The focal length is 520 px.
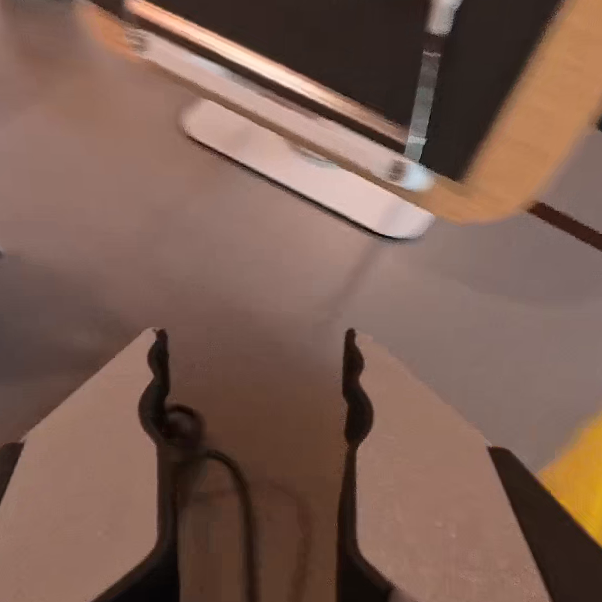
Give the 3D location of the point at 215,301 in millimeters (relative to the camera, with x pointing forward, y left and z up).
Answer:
(356, 61, -3)

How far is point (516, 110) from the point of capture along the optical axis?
12.52 inches

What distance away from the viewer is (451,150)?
0.330m

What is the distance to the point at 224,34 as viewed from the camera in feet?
1.187

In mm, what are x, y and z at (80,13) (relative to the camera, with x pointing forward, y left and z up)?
(566, 229, 286)

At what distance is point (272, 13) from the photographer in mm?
350

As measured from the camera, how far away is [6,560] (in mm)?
63

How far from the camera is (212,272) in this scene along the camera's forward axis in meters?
0.373

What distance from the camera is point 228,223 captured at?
40.7 centimetres

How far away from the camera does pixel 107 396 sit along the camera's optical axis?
0.100m

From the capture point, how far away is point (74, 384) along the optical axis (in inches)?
11.68
